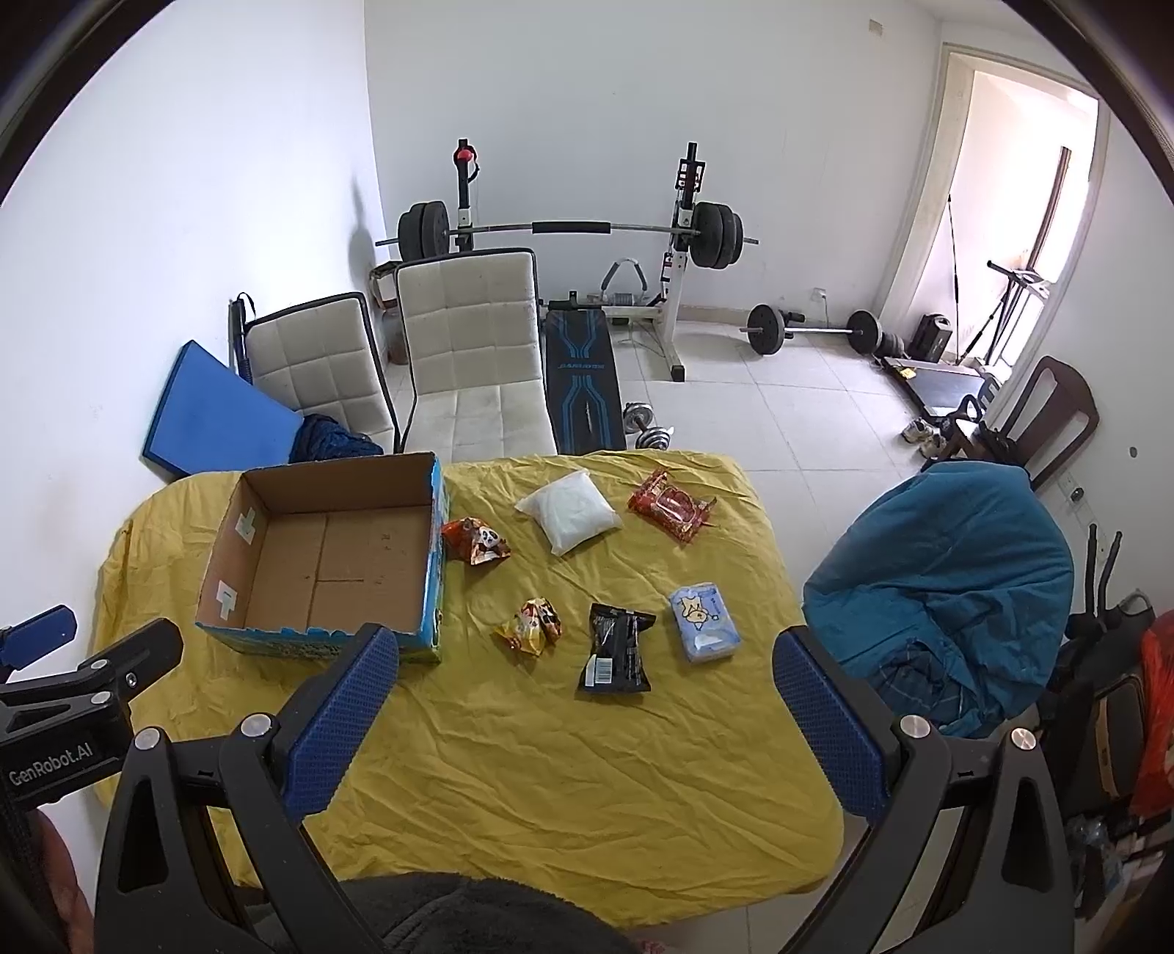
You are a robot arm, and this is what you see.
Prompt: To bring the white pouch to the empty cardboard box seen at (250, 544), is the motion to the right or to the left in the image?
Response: left

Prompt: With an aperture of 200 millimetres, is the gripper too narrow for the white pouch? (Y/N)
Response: N

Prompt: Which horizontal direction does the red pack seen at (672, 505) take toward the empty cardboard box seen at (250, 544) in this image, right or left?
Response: left

